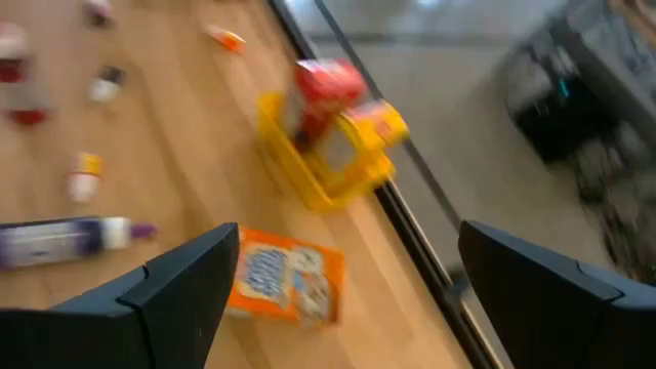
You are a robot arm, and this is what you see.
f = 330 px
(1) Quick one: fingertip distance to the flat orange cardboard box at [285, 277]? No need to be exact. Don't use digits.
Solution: Twenty-two centimetres
